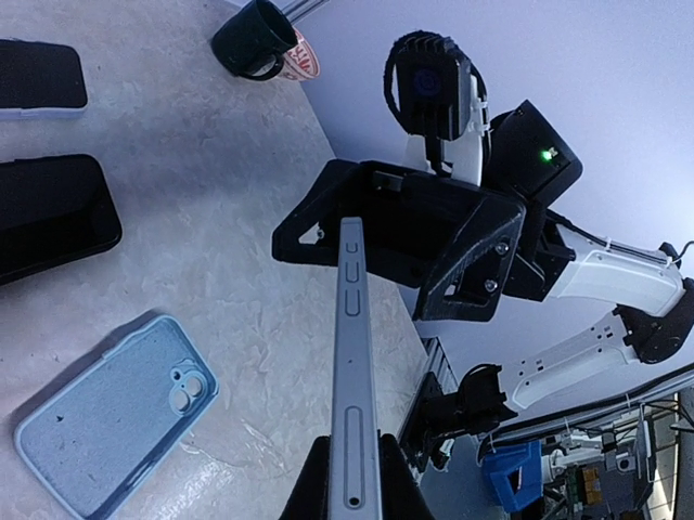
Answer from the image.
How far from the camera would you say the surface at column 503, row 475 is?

693 mm.

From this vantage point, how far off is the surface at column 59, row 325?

188 mm.

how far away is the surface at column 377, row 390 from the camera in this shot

493 mm.

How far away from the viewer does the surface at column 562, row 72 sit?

537 mm.

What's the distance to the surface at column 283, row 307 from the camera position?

392 mm.

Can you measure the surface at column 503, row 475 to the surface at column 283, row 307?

652 mm.

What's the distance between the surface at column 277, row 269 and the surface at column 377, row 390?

220 mm.

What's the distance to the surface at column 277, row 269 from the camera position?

405 mm.

